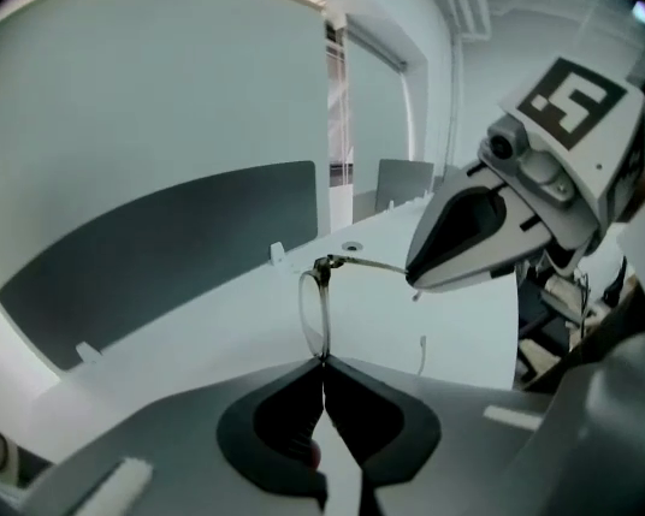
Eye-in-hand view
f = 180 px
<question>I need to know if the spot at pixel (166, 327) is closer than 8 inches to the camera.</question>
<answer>no</answer>
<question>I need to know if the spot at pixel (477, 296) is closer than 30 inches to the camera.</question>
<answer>yes</answer>
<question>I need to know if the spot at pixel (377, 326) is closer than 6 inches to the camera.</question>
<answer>no</answer>
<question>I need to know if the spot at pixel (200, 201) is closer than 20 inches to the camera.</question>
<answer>yes</answer>
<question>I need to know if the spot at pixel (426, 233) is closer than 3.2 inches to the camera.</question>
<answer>no</answer>
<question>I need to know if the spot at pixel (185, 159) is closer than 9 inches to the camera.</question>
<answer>no</answer>
